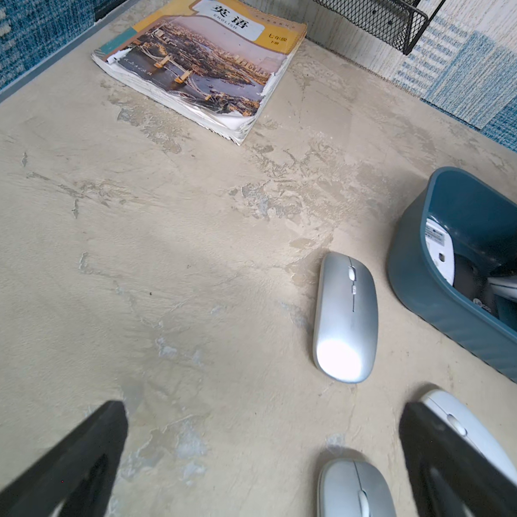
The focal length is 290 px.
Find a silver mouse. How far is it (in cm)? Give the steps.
Pixel: (345, 318)
Opposite edges: (341, 382), (351, 258)
Apparent size = sqrt((351 - 341)^2 + (382 - 258)^2) = 124 px
Physical size ≈ 10.3 cm
Depth = focal length * physical size / apparent size = 290 * 10.3 / 124 = 24.1 cm
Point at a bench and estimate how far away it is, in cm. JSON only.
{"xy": [91, 268], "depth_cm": 21.8}
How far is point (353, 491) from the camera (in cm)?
19.0
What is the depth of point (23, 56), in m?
0.332
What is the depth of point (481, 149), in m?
0.475
